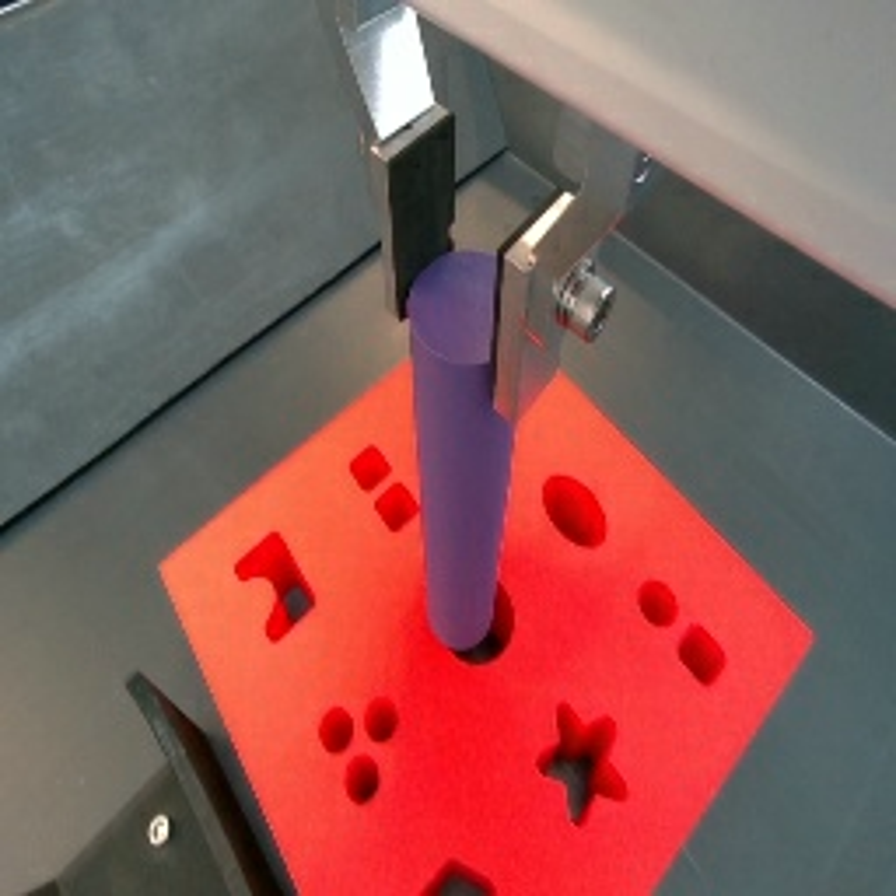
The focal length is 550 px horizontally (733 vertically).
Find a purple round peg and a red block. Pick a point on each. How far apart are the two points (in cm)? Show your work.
Purple round peg: at (463, 446), depth: about 15.8 cm
Red block: at (635, 659), depth: about 25.2 cm
Difference in the image plane: about 11.2 cm
Depth difference = 25.2 - 15.8 = 9.4 cm
Distance = sqrt(difference in the image plane^2 + depth difference^2) = sqrt(11.2^2 + 9.4^2) = 14.6 cm
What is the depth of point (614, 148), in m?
0.105
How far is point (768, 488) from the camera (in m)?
0.349
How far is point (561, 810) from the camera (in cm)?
22.5
